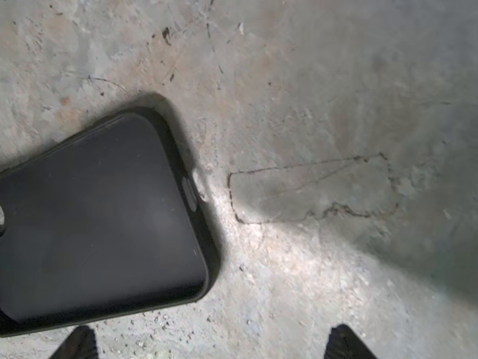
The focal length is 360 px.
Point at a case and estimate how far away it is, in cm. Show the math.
Location: (91, 218)
Edges: (40, 151), (115, 317)
Span in the image = sqrt((115 - 40)^2 + (317 - 151)^2) = 182 px
Physical span ≈ 7.8 cm
Depth = focal length * physical span / span in the image = 360 * 7.8 / 182 = 15.4 cm
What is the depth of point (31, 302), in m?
0.19
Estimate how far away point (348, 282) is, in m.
0.12
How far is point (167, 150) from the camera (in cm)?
13.7
